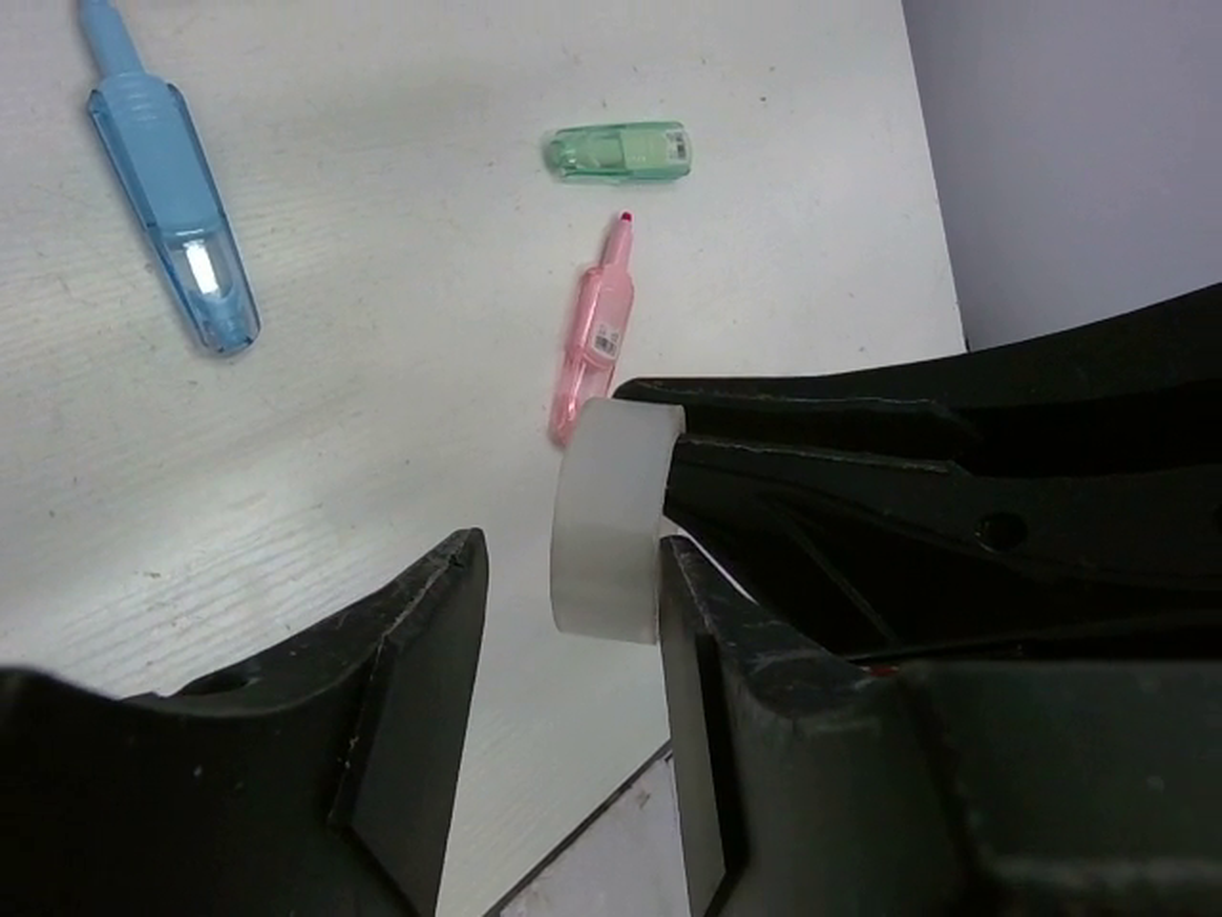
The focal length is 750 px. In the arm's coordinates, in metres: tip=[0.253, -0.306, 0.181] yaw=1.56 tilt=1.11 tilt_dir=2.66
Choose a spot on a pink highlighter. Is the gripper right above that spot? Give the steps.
Pink highlighter: pixel (604, 300)
Spot straight below the gripper: (569, 550)
Error right in the image ≈ 0.138 m
Error up in the image ≈ 0.100 m
Image right, in the arm's axes = (cos(yaw), sin(yaw)) = (cos(1.56), sin(1.56)) = (0.011, 1.000)
Image up, in the arm's axes = (-sin(yaw), cos(yaw)) = (-1.000, 0.011)
Move = error right · image right + error up · image up = 0.138 · (0.011, 1.000) + 0.100 · (-1.000, 0.011) = (-0.098, 0.139) m
Target = tip + move = (0.253, -0.306) + (-0.098, 0.139) = (0.155, -0.167) m
Distance to move = √((-0.098)² + 0.139²) = 0.170 m
Lined up (within 0.02 m)? 0.170 ≥ 0.02, so no
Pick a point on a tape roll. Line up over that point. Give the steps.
Tape roll: pixel (617, 457)
Spot straight below the gripper: (569, 550)
Error right in the image ≈ 0.007 m
Error up in the image ≈ 0.018 m
Image right, in the arm's axes = (cos(yaw), sin(yaw)) = (cos(1.56), sin(1.56)) = (0.011, 1.000)
Image up, in the arm's axes = (-sin(yaw), cos(yaw)) = (-1.000, 0.011)
Move = error right · image right + error up · image up = 0.007 · (0.011, 1.000) + 0.018 · (-1.000, 0.011) = (-0.018, 0.007) m
Target = tip + move = (0.253, -0.306) + (-0.018, 0.007) = (0.235, -0.299) m
Distance to move = √((-0.018)² + 0.007²) = 0.019 m
Lined up to begin with (within 0.02 m)? 0.019 < 0.02, so yes
